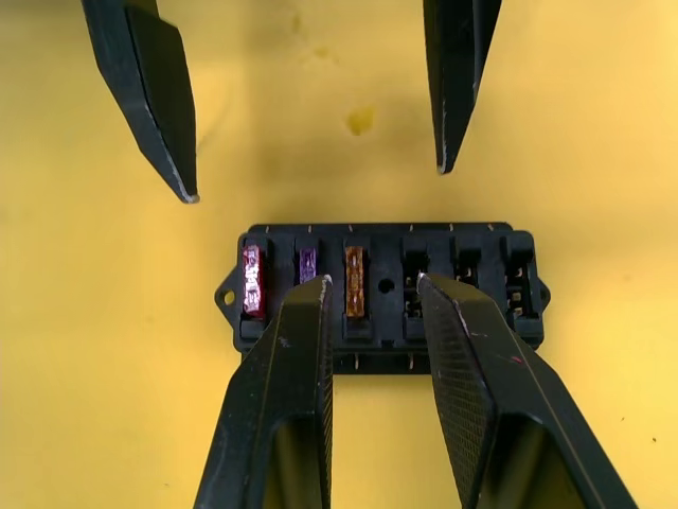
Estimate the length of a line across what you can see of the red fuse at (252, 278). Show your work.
Physical size ≈ 2.0 cm
Opposite edges: (252, 246), (254, 316)
Size in the image = √((254 − 252)² + (316 − 246)²) = 70 px
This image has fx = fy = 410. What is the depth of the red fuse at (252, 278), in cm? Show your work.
Distance from the camera = focal length × physical size ÷ size in the image = 410 × 2.0 ÷ 70 = 11.7 cm
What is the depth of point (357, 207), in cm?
15.1
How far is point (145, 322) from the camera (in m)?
0.142
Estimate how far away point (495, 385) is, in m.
0.060
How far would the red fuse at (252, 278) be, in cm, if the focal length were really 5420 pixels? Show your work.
Distance from the camera = focal length × physical size ÷ size in the image = 5420 × 2.0 ÷ 70 = 154.9 cm
